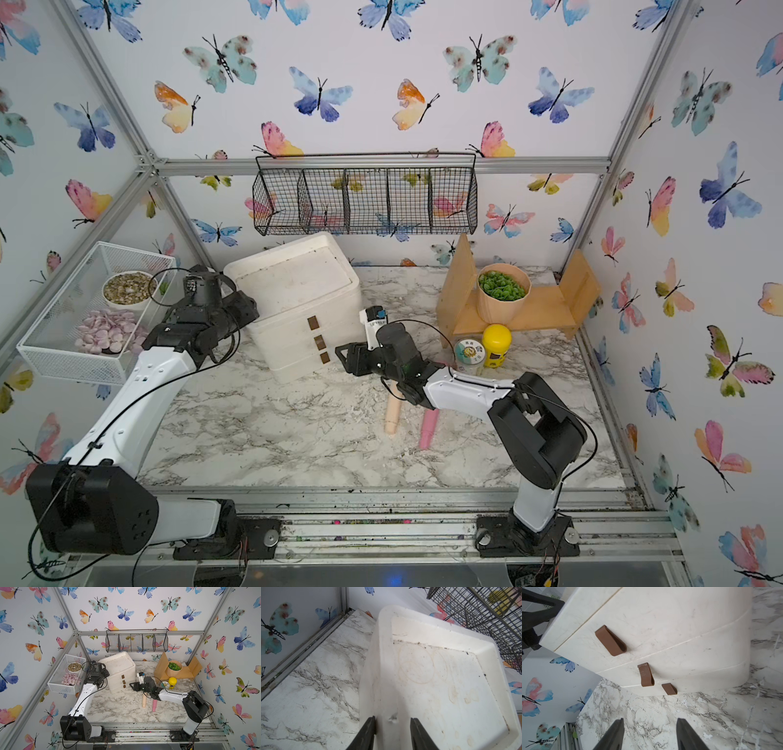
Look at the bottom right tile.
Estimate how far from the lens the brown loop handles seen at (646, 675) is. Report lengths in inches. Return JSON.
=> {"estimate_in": 6.6}
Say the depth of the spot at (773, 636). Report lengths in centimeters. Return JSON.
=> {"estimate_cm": 21.4}
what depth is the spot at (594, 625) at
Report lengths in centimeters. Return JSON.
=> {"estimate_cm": 11.3}
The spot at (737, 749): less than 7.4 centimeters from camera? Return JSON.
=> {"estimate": false}
